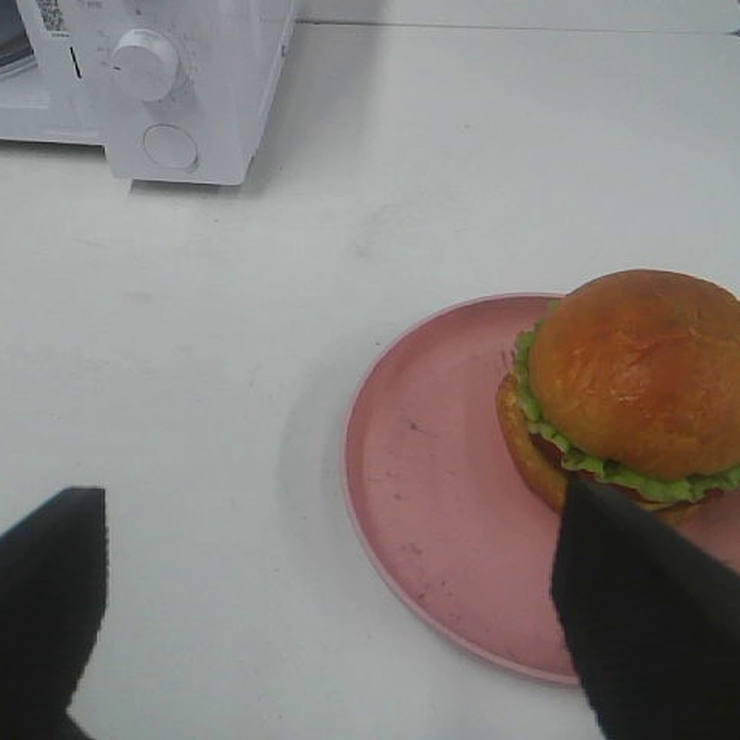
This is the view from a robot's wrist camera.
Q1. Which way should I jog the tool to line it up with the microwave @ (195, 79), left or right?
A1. left

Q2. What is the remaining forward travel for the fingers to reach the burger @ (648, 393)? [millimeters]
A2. 184

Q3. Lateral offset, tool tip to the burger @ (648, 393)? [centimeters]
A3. right: 13.3

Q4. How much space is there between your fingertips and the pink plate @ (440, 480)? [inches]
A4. 10.9

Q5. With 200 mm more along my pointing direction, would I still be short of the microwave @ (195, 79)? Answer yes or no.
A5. Yes

